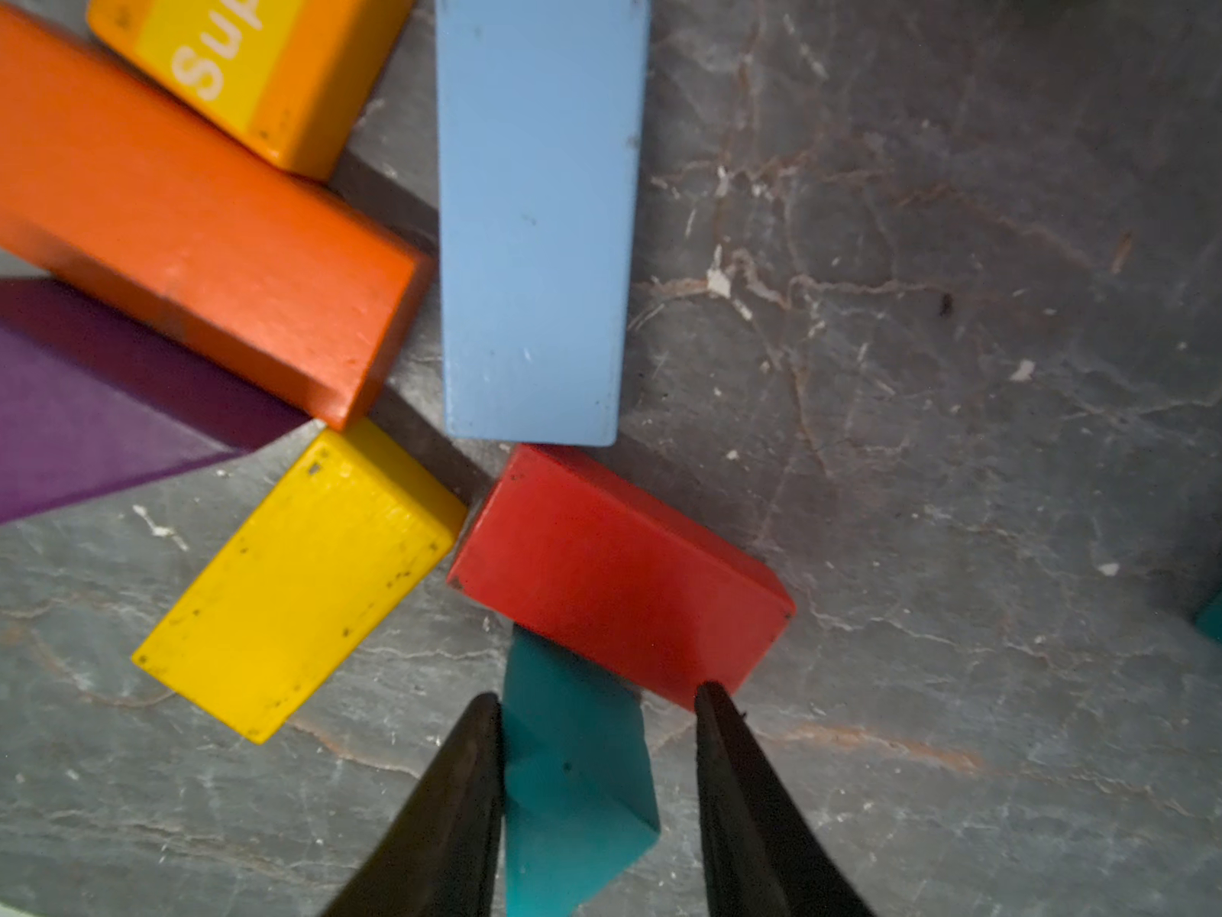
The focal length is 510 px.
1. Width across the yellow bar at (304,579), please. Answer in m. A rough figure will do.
about 0.03 m
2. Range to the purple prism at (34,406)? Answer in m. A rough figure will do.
about 0.07 m
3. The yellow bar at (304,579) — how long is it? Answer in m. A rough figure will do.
about 0.06 m
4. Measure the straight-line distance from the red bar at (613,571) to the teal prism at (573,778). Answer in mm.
about 31 mm
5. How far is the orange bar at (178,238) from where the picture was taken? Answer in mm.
about 73 mm
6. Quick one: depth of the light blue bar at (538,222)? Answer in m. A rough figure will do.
about 0.08 m
